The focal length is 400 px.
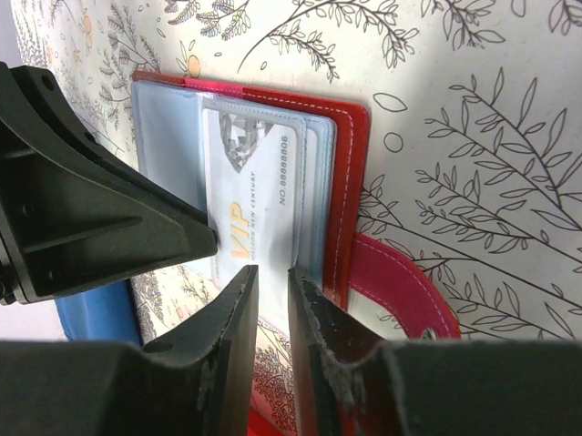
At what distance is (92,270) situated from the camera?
0.174 metres

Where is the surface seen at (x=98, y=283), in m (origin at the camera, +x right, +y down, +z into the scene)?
(-0.084, 0.029, 0.168)

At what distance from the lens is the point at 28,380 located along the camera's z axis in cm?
3.0

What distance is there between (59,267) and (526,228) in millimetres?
177

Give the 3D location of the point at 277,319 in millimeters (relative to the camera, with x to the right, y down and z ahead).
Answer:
(-6, 44, 170)

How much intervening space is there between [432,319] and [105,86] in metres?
0.254

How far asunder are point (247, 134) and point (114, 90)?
155 millimetres

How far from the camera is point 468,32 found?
9.4cm

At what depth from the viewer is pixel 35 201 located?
0.162 meters

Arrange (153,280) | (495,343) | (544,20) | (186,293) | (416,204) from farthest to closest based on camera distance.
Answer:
1. (153,280)
2. (186,293)
3. (416,204)
4. (544,20)
5. (495,343)

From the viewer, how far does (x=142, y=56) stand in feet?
0.707

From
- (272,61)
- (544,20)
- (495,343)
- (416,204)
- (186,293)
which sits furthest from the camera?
(186,293)

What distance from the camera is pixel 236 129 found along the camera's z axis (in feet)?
0.504

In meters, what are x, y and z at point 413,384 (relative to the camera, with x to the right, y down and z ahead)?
(0.010, 0.013, 0.031)

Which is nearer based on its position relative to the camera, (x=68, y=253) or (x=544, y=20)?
(x=544, y=20)

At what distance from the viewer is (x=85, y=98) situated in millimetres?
303

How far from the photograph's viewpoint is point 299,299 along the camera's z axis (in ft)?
0.342

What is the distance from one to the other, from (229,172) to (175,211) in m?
0.032

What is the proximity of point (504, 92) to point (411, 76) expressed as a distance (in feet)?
0.080

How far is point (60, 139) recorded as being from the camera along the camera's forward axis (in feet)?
0.529

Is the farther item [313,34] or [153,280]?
[153,280]

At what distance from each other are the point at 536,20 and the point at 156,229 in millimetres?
149
